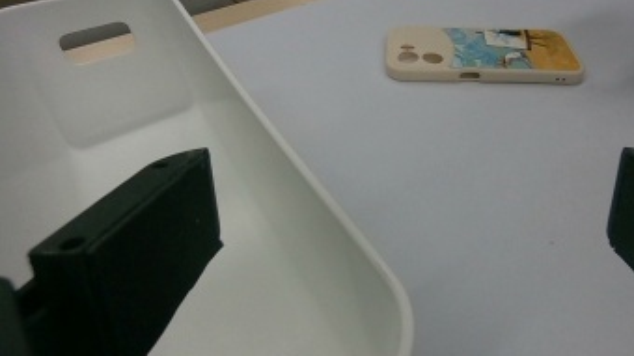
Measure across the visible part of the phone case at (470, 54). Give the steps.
Physical size ≈ 16.6 cm
Endpoints: (386, 53), (576, 56)
Size in pixels = √((576 − 386)² + (56 − 53)²) = 190 px
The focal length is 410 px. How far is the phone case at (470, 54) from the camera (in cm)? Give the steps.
Depth = focal length × physical size / size in pixels = 410 × 16.6 / 190 = 35.8 cm
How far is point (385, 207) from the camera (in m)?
0.24
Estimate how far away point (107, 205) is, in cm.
6.6
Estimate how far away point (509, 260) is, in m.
0.22
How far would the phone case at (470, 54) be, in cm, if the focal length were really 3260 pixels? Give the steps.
Depth = focal length × physical size / size in pixels = 3260 × 16.6 / 190 = 284.8 cm
